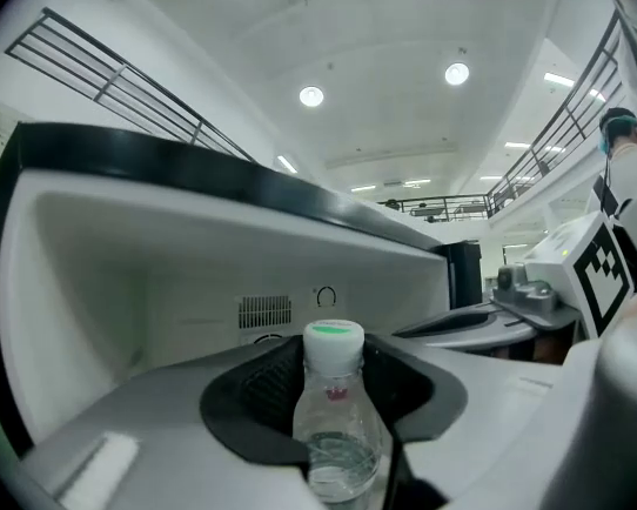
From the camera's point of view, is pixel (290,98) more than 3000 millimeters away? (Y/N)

Y

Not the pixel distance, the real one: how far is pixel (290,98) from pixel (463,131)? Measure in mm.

roughly 5763 millimeters

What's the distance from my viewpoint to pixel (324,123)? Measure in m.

roughly 4.947 meters

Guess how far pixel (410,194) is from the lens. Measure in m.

roughly 8.039 meters

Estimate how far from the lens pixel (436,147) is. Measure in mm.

roughly 5258 millimeters

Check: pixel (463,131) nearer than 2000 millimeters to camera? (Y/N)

N

